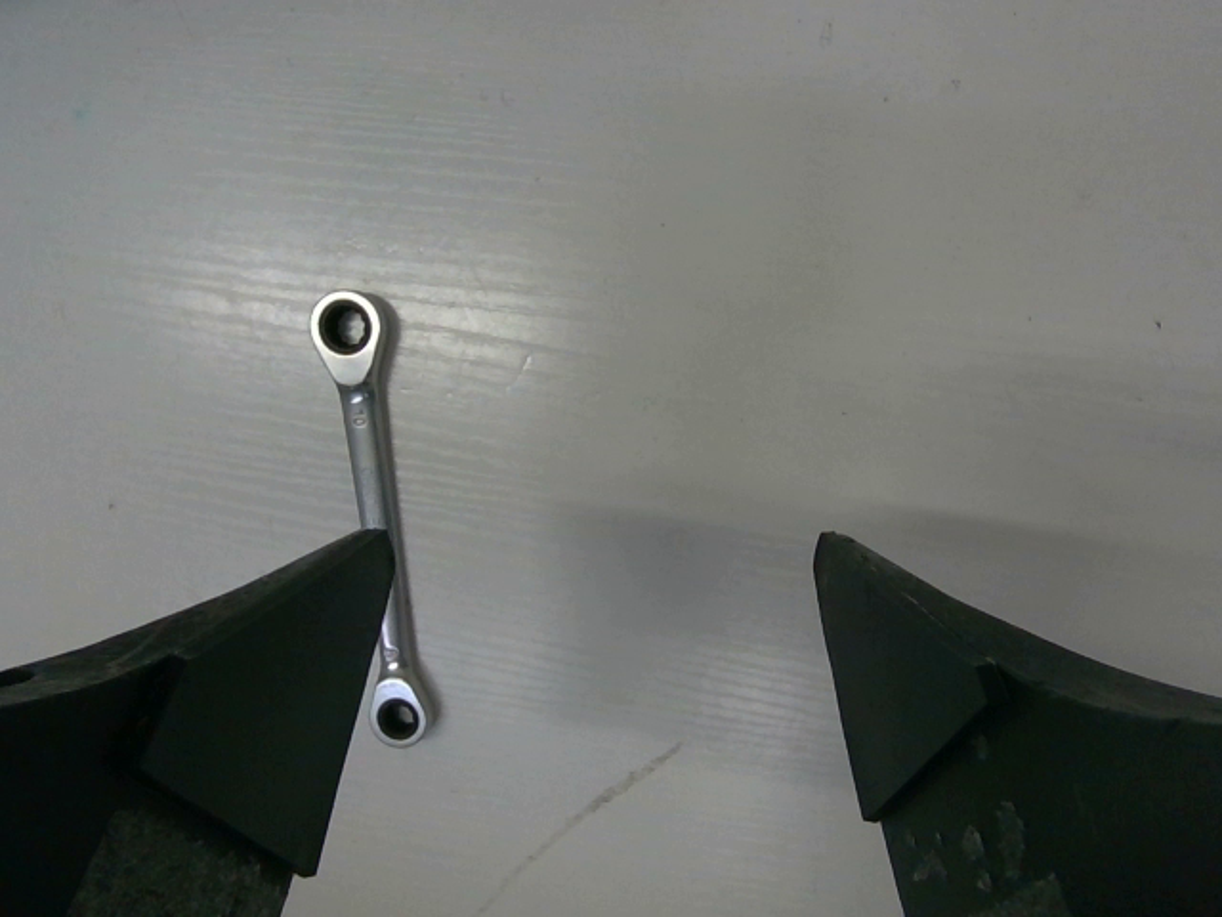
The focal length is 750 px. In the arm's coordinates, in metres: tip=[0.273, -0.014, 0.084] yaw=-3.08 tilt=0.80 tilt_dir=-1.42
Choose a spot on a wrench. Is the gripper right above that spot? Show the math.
Wrench: at (350, 323)
Spot straight below the gripper: (632, 500)
Offset right in the image ≈ -0.083 m
Offset up in the image ≈ 0.051 m
Image right, in the arm's axes = (cos(yaw), sin(yaw)) = (cos(-3.08), sin(-3.08)) = (-0.998, -0.062)
Image up, in the arm's axes = (-sin(yaw), cos(yaw)) = (0.062, -0.998)
Move = offset right × image right + offset up × image up = -0.083 × (-0.998, -0.062) + 0.051 × (0.062, -0.998) = (0.086, -0.046) m
New position = tip + move = (0.273, -0.014) + (0.086, -0.046) = (0.359, -0.060) m
Distance to move = √(0.086² + (-0.046)²) = 0.098 m
Lined up (within 0.02 m)? 0.098 ≥ 0.02, so no
